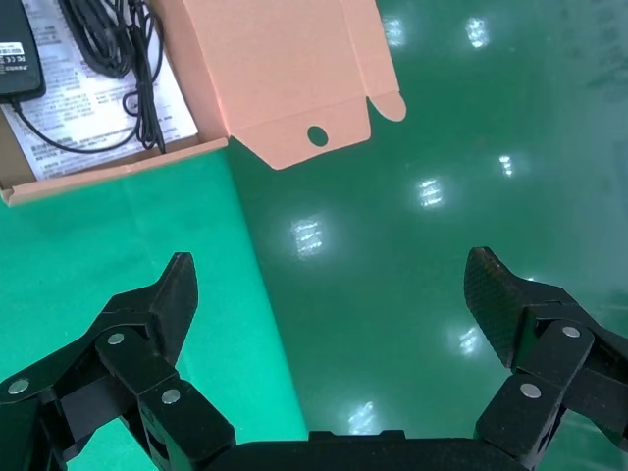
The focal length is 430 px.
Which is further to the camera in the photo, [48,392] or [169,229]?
[169,229]

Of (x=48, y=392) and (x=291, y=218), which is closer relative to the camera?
(x=48, y=392)

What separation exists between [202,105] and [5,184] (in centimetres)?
17.6

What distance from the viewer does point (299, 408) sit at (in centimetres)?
47.2

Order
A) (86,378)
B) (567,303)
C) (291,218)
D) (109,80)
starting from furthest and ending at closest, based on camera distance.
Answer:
1. (291,218)
2. (109,80)
3. (567,303)
4. (86,378)

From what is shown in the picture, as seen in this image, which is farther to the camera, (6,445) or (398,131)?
(398,131)

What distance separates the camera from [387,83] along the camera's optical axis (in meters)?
0.500

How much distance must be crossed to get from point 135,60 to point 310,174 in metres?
0.207

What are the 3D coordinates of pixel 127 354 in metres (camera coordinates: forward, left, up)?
(0.093, 0.041, -0.026)

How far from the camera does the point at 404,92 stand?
0.548m

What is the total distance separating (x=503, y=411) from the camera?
7.6cm

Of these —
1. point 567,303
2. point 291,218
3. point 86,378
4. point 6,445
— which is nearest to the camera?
point 6,445

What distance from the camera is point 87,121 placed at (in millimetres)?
357

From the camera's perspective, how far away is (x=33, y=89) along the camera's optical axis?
32.2 cm

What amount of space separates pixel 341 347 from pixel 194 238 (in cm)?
22.1

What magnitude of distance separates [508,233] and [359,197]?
1.001 feet

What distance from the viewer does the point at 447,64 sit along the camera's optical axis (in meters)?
0.612

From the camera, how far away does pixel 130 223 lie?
1.234 feet

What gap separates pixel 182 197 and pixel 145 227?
0.045 m

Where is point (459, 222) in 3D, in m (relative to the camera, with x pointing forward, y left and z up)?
(0.627, -0.211, 0.019)

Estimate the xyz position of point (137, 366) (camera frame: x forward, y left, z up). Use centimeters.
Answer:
(8.9, 3.7, -2.8)

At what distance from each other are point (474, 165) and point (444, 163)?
6.8cm

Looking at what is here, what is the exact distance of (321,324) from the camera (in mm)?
496
